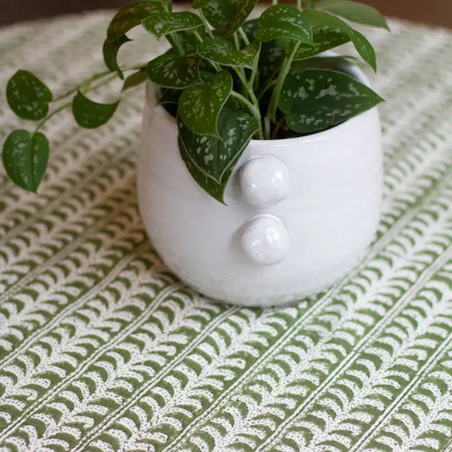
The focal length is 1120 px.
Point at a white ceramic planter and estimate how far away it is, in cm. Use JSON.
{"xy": [264, 210], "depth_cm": 68.9}
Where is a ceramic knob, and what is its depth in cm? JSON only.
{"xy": [265, 181], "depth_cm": 66.0}
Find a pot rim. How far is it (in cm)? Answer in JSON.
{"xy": [281, 142], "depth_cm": 67.0}
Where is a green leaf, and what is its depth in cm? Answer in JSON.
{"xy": [323, 99], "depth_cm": 69.6}
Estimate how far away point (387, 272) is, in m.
0.782
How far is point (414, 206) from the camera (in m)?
0.846
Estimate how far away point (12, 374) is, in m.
0.701
